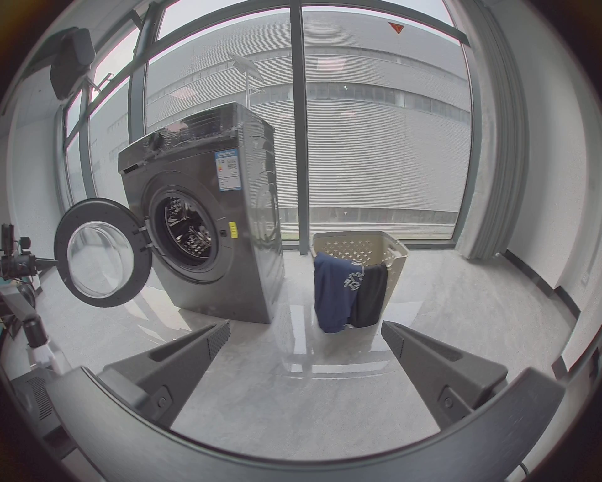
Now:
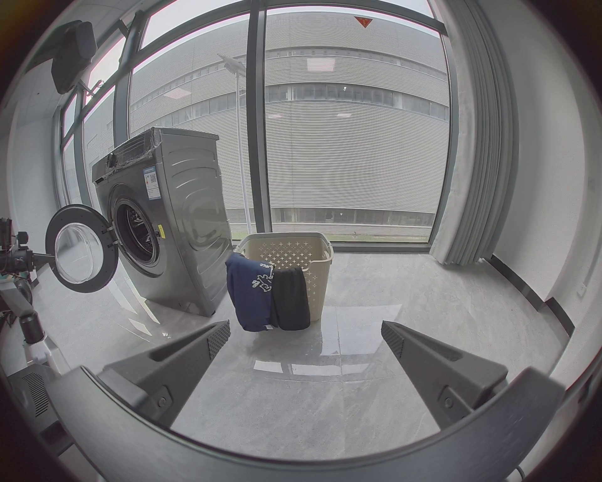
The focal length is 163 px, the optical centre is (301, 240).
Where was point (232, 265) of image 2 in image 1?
[324, 264]
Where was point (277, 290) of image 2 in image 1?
[363, 288]
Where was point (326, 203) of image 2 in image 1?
[365, 202]
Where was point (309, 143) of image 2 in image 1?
[352, 143]
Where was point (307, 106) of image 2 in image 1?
[349, 106]
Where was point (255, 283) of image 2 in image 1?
[346, 282]
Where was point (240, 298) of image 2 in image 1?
[330, 299]
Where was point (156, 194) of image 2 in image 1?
[234, 183]
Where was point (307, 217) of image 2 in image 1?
[346, 216]
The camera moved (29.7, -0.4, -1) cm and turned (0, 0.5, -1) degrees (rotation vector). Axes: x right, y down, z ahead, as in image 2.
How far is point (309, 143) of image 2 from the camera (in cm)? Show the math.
Match in image 1: (352, 143)
Lens distortion: too large to triangulate
Depth by eye ≈ 102.0 cm
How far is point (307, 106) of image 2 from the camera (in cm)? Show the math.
Match in image 1: (349, 106)
Lens distortion: too large to triangulate
Depth by eye ≈ 90.0 cm
